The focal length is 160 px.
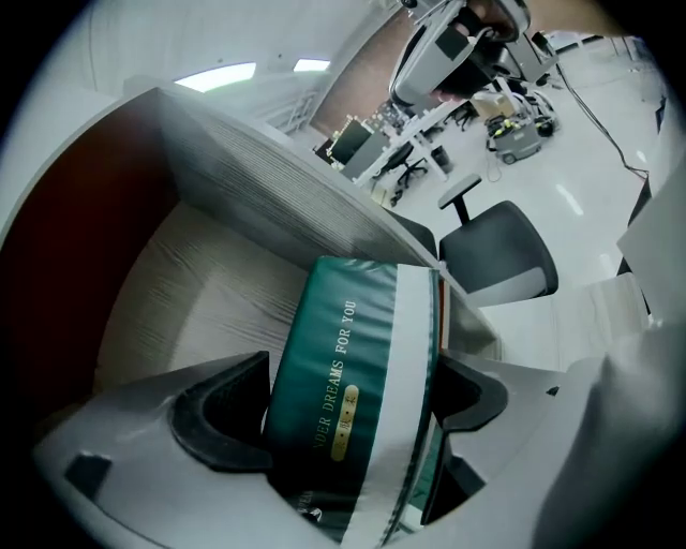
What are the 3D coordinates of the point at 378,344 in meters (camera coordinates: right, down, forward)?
(0.019, 0.042, 0.089)

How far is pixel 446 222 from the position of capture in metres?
1.510

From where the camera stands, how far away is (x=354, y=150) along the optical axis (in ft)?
6.001

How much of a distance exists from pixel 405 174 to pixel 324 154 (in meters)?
1.967

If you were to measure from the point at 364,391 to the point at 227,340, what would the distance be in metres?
0.139

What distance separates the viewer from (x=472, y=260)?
2.134ft

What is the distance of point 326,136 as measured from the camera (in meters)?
3.887

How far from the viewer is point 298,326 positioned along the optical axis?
9.6cm

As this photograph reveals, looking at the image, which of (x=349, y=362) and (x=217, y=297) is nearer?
(x=349, y=362)

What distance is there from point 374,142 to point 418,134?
695 mm

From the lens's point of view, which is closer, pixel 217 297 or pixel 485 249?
pixel 217 297

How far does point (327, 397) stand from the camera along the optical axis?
0.248 ft

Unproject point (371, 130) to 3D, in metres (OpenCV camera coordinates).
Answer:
(0.302, -1.703, 1.544)

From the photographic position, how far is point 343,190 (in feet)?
0.307

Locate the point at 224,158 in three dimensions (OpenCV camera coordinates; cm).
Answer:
(-8.3, -7.9, 8.2)

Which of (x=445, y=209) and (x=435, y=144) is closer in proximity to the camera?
(x=445, y=209)

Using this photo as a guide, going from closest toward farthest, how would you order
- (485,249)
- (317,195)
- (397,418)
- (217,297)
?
(397,418) < (317,195) < (217,297) < (485,249)

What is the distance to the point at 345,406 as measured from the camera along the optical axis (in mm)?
73

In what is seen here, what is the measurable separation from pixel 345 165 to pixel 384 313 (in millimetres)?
2439

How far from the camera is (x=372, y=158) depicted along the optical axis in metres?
1.784

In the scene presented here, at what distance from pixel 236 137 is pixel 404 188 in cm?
302.8

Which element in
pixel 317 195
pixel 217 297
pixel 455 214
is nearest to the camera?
pixel 317 195

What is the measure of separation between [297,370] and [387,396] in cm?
5.3
